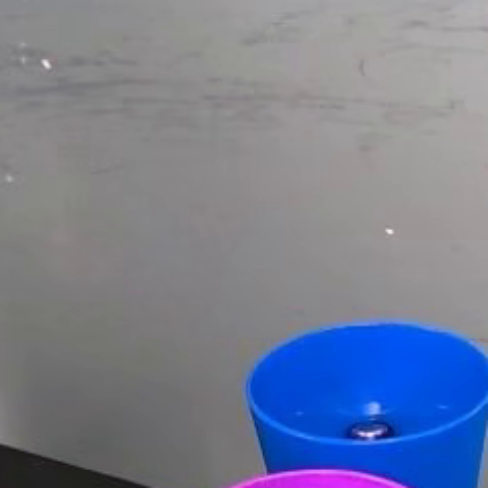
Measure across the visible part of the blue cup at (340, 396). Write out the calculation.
True size ~ 6.3 cm
Edges: (254, 369), (484, 441)
Size in pixels = sqrt((484 - 254)**2 + (441 - 369)**2) = 241 px
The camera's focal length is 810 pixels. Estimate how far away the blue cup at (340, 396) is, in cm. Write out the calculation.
Depth = focal length * true size / size in pixels = 810 * 6.3 / 241 = 21.2 cm
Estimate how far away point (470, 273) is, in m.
0.638
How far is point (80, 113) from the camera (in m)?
0.749
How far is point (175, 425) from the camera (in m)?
0.897
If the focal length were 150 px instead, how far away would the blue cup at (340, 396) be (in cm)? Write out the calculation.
Depth = focal length * true size / size in pixels = 150 * 6.3 / 241 = 3.9 cm
